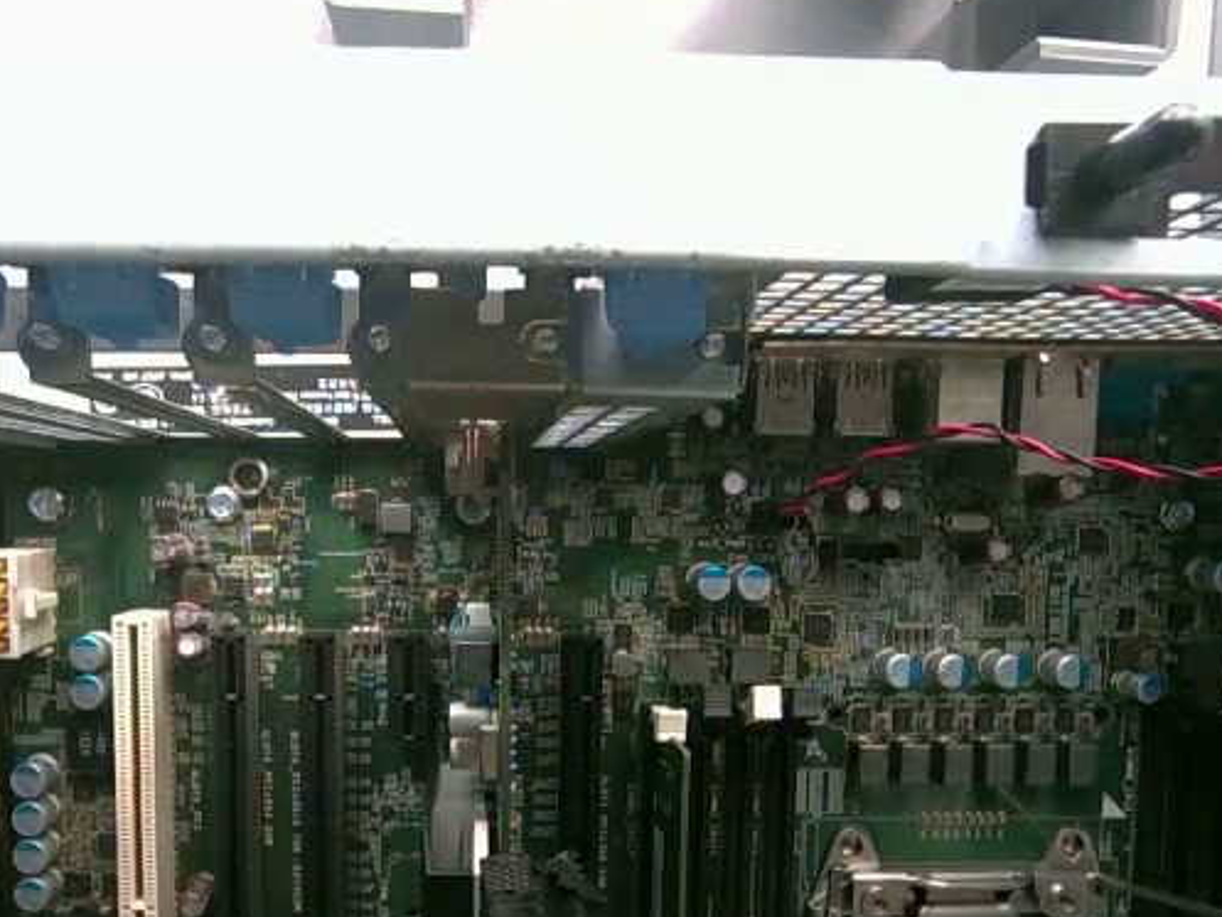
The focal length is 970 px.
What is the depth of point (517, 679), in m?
0.23
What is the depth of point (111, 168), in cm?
7.7
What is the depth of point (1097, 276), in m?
0.08
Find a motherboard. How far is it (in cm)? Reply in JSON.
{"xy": [815, 724], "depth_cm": 23.4}
